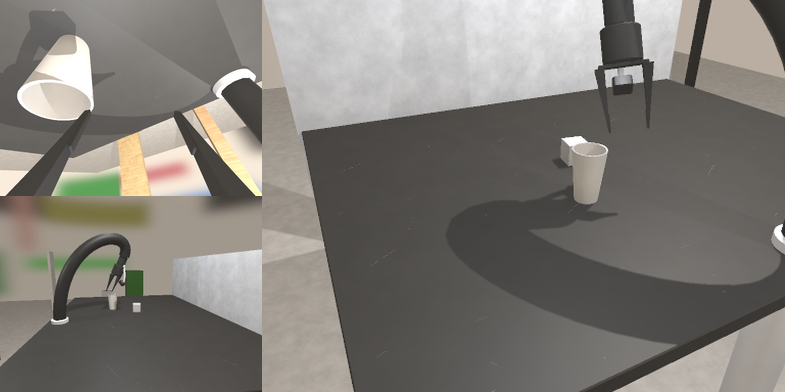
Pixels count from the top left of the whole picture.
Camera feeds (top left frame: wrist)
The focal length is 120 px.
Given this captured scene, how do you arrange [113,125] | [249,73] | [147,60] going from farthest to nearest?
[113,125] → [249,73] → [147,60]

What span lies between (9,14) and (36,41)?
0.117 feet

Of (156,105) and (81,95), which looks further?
(156,105)

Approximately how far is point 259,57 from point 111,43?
0.324 metres

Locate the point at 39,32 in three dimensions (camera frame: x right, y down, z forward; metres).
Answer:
(-0.124, -0.090, 0.166)

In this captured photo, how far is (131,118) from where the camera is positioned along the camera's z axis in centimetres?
38.9

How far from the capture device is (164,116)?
1.368ft

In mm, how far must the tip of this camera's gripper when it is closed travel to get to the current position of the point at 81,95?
98

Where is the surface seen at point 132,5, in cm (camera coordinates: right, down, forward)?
(0.1, -12.1, 15.9)

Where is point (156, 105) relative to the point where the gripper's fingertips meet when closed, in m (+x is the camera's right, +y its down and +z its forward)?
(0.072, 0.010, 0.257)

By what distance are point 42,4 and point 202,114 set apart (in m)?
1.465

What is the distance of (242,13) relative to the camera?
0.188 metres

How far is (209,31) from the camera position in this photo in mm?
203

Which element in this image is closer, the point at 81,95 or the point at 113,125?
the point at 81,95

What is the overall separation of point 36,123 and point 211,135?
4.452ft

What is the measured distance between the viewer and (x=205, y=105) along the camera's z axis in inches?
83.83

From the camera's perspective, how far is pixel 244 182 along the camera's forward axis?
3.010ft

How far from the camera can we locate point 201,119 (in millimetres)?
1273

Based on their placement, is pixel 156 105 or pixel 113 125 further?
pixel 113 125

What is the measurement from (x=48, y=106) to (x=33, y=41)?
103 millimetres

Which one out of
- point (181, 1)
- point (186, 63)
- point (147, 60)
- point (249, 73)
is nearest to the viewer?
point (181, 1)

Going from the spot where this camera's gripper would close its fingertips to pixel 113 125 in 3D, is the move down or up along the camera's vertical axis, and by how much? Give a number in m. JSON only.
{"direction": "down", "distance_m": 0.081}

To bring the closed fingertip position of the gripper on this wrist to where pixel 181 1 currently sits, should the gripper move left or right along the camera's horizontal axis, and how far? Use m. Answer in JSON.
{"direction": "right", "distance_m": 0.066}

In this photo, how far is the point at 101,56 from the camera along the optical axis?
20.7 centimetres

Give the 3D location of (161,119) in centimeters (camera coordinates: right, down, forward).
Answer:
(10.7, 7.4, 42.8)

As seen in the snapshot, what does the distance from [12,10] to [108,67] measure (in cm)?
13.7

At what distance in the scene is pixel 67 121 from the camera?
1.137 feet
